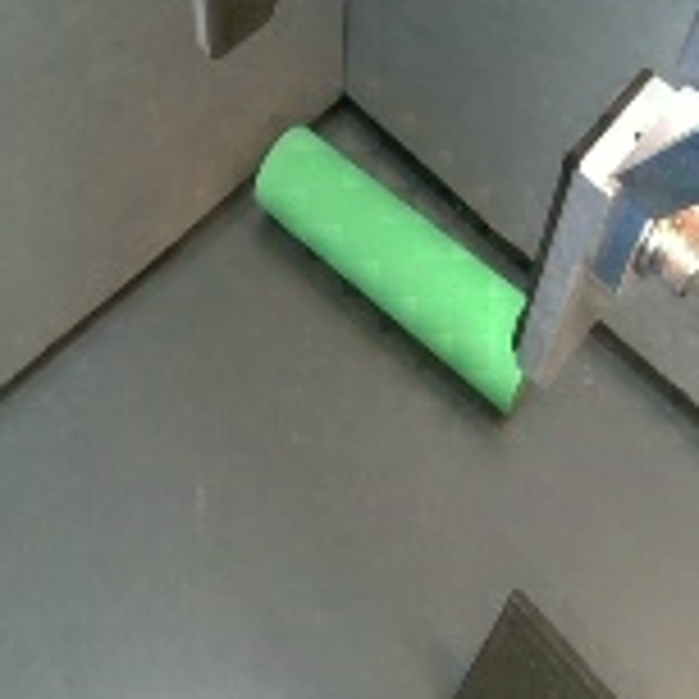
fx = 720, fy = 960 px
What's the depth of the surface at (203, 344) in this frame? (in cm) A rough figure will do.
Roughly 34 cm
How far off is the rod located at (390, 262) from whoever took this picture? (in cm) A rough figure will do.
Roughly 33 cm
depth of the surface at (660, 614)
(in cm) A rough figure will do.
Roughly 29 cm
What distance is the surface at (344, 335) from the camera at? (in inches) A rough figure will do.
Roughly 14 in
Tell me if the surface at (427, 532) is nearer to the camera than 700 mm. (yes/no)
Yes
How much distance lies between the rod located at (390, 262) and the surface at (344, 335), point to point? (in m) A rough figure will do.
Roughly 0.04 m
